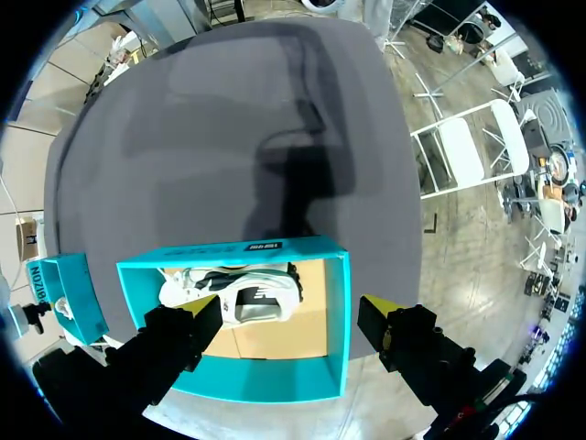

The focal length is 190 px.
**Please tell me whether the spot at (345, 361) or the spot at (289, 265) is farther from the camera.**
The spot at (289, 265).

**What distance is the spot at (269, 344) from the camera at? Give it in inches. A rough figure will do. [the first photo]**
15 inches.

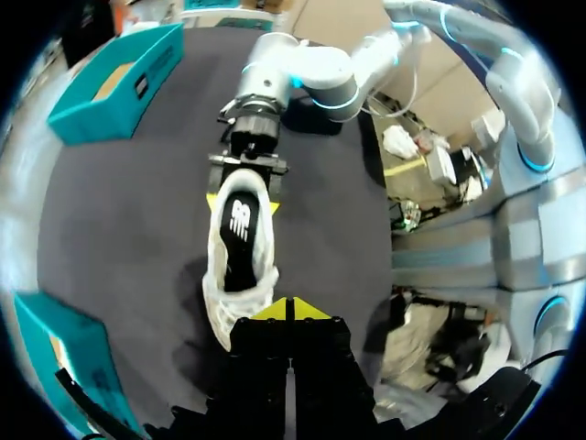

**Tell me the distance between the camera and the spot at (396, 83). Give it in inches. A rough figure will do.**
60 inches.

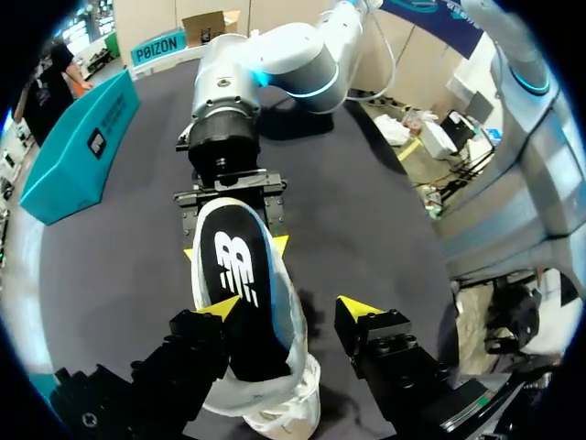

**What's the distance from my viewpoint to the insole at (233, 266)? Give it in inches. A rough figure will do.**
6 inches.

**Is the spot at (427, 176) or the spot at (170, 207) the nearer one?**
The spot at (170, 207).

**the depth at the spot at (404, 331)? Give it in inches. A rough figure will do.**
3 inches.

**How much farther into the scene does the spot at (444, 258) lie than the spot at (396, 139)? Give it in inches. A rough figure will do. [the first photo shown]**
33 inches.

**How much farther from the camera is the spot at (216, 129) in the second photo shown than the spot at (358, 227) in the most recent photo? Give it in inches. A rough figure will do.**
3 inches.

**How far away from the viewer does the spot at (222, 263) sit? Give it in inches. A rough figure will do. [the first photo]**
9 inches.

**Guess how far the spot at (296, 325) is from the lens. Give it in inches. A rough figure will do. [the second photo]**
3 inches.

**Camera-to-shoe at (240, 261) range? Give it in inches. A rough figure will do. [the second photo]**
12 inches.

